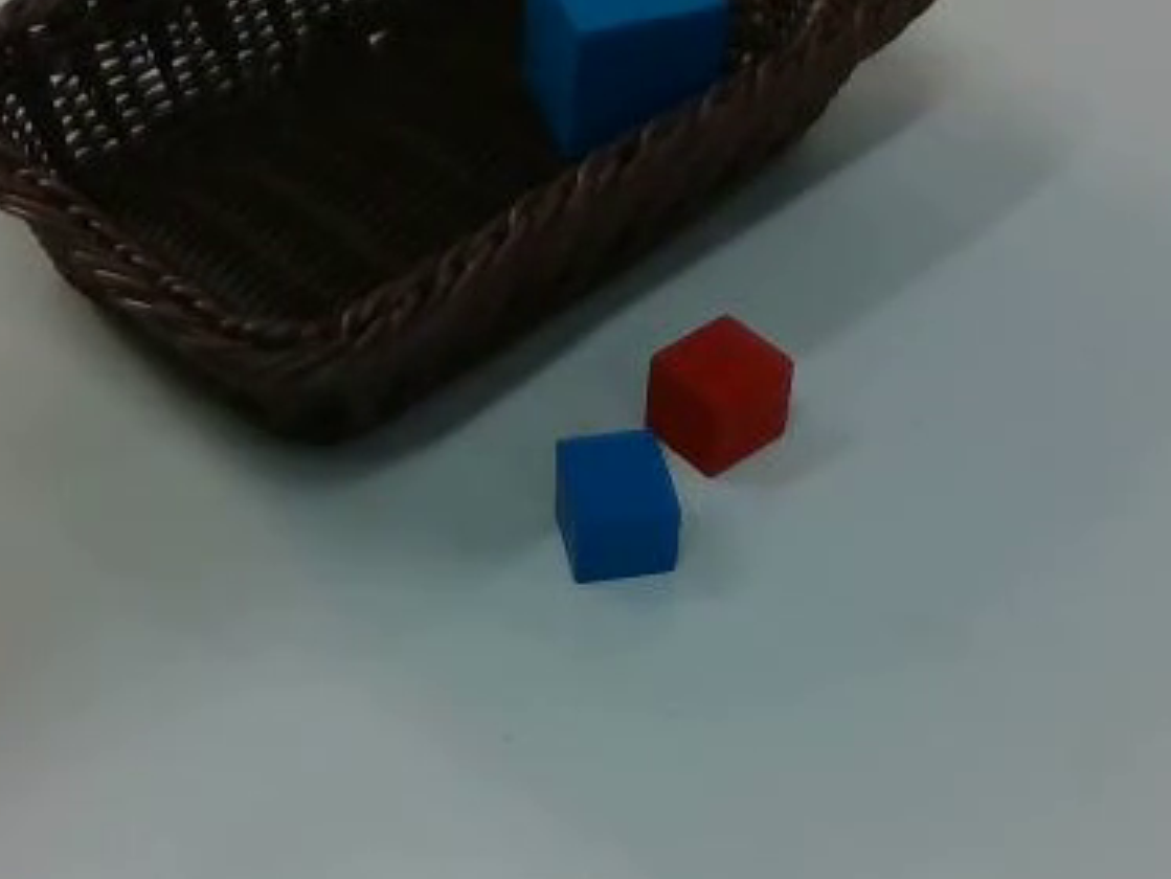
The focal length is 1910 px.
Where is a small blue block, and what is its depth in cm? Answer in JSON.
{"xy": [616, 503], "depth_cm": 51.0}
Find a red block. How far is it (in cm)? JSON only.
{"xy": [723, 390], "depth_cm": 53.5}
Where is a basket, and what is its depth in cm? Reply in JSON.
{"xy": [306, 359], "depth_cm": 49.3}
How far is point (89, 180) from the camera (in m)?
0.620
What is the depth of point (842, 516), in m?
0.539
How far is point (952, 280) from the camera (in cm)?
60.6
